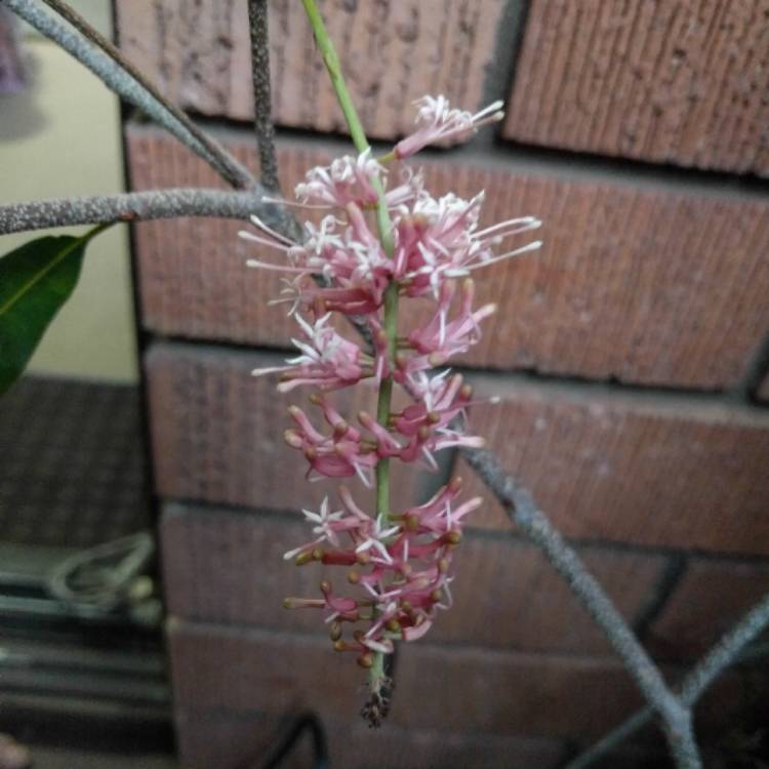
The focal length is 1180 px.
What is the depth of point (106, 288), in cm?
61.2
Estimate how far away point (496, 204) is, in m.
0.421
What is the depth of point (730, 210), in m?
0.426
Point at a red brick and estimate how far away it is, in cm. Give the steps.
Location: (481, 587)
Edges: (165, 562), (641, 607)
Span in pixels = √((641 − 165)² + (607 − 562)²) = 478 px
Actual span ≈ 22.5 cm
Distance from the camera = focal length × actual span / span in pixels = 1180 × 22.5 / 478 = 55.5 cm
